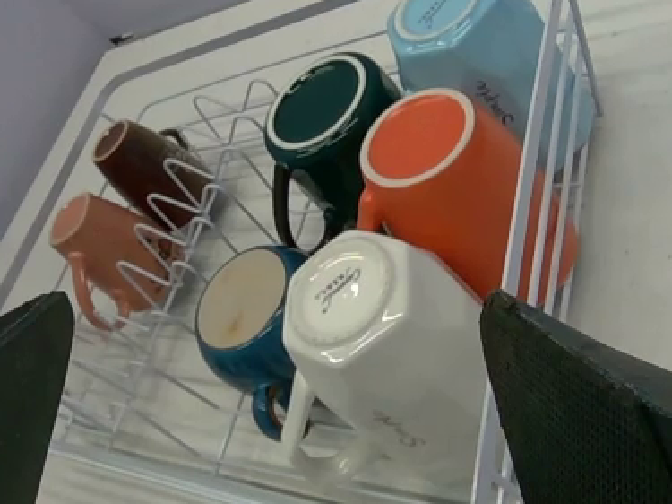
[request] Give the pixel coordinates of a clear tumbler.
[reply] There isn't a clear tumbler in this view.
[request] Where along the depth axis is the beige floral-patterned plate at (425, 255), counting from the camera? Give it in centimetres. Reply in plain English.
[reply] I'd need a view that shows the beige floral-patterned plate, and this one doesn't.
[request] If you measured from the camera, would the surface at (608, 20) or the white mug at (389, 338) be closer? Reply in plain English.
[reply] The white mug at (389, 338) is closer.
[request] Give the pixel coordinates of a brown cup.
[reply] (140, 169)
